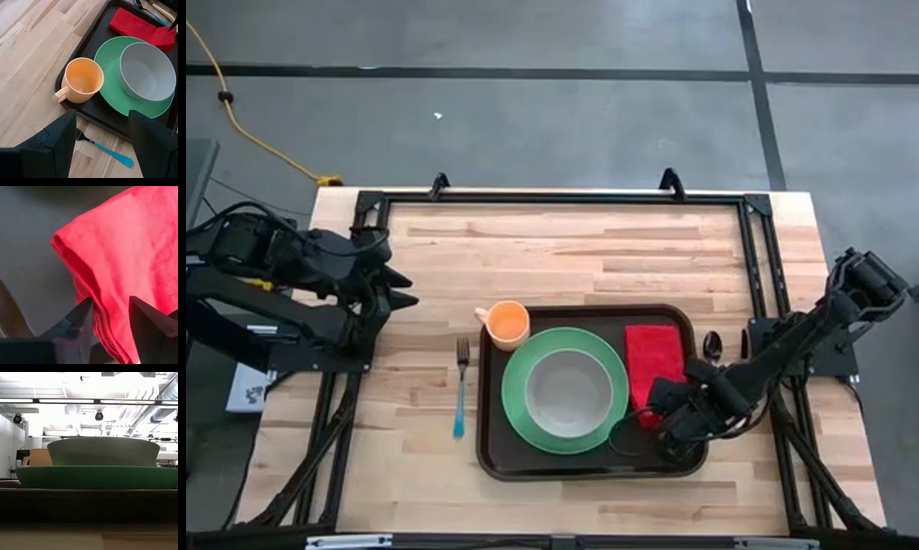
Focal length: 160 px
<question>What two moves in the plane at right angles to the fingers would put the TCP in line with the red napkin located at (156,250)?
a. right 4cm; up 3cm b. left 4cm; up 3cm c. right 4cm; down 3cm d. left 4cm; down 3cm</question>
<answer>a</answer>
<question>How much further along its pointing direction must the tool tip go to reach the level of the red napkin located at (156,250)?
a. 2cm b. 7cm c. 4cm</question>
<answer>c</answer>
